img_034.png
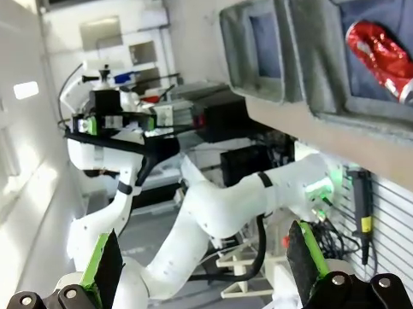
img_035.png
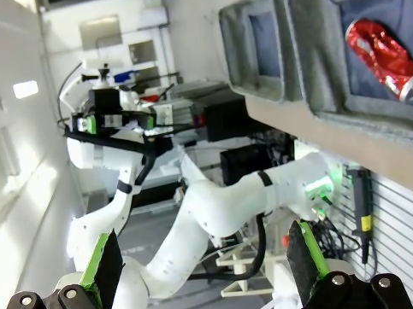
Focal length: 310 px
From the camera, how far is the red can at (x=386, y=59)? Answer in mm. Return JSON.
{"estimate_mm": 342}
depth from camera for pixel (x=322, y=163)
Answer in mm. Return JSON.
{"estimate_mm": 853}
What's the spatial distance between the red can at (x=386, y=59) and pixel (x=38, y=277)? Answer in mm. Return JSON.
{"estimate_mm": 3385}
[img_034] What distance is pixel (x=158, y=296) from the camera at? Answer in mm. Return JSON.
{"estimate_mm": 770}
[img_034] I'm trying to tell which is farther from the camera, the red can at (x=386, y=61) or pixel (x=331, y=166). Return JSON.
{"estimate": "pixel (x=331, y=166)"}
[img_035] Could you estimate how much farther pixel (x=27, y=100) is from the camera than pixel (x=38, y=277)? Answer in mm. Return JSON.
{"estimate_mm": 1201}
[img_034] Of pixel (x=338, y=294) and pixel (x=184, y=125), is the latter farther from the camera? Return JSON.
{"estimate": true}
